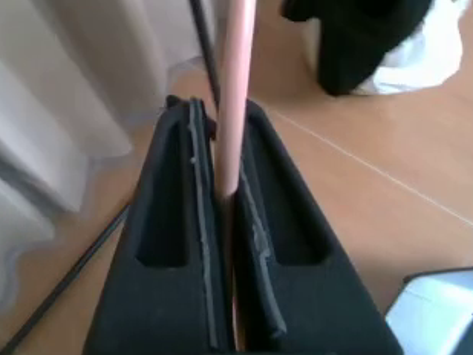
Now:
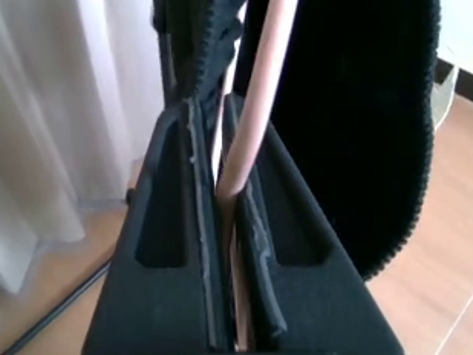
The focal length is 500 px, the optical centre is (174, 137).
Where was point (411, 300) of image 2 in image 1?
[467, 163]
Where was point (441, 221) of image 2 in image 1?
out of view
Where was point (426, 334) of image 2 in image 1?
out of view
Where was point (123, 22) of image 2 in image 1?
out of view
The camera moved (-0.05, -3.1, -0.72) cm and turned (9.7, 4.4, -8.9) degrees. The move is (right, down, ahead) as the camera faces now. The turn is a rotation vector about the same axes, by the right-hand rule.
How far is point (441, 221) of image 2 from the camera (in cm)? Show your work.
In image 1: out of view, so can't triangulate
Estimated depth ≈ 125.3 cm
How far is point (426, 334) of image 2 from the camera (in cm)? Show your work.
In image 1: out of view, so can't triangulate
Estimated depth ≈ 108.1 cm
